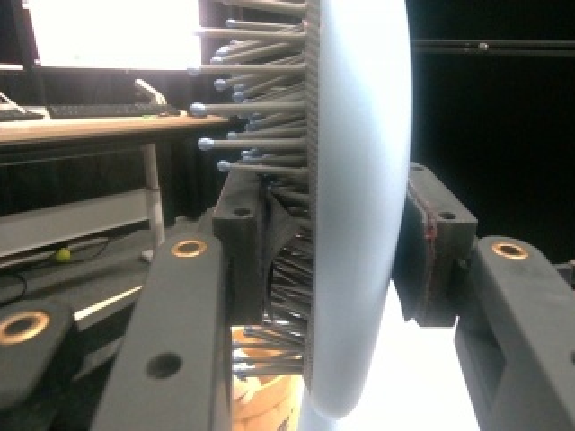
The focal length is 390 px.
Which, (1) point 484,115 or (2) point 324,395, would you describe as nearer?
(2) point 324,395

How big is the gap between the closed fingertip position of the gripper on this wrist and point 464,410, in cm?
31.4

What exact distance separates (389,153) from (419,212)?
2.2 centimetres

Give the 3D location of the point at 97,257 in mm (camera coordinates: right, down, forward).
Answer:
(-952, 213, 2013)

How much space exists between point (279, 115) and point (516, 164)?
1.122 metres

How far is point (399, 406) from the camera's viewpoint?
13.00 inches

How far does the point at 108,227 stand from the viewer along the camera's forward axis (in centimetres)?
172.6

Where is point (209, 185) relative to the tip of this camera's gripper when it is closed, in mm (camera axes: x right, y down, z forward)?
(-470, -172, 2241)

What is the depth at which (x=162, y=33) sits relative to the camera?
1.574 m

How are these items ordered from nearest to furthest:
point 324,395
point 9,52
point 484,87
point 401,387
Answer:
point 324,395 → point 401,387 → point 484,87 → point 9,52

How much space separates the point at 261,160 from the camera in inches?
4.08

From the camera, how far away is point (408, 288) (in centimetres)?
9.2

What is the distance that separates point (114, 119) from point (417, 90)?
1006 millimetres

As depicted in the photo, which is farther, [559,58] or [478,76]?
[478,76]

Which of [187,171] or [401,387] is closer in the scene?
[401,387]

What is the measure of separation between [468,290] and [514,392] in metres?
0.025

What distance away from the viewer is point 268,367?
0.108 metres

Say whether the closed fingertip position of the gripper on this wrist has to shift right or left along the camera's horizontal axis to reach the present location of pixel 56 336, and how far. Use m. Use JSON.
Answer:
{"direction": "left", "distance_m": 0.044}

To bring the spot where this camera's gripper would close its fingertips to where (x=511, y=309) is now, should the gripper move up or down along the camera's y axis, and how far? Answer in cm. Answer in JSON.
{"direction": "down", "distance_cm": 2.0}

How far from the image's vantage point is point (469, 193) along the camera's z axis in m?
1.124

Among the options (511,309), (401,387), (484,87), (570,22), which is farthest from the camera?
(484,87)

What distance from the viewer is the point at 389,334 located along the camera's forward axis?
421 mm

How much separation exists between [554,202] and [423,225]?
1.126 metres

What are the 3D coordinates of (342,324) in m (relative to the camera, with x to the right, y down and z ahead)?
(0.012, 0.023, 0.084)

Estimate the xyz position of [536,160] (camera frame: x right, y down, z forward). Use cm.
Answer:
(65.9, -14.5, 99.3)

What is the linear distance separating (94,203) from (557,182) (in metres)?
1.654

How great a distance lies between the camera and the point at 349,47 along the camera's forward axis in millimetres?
65
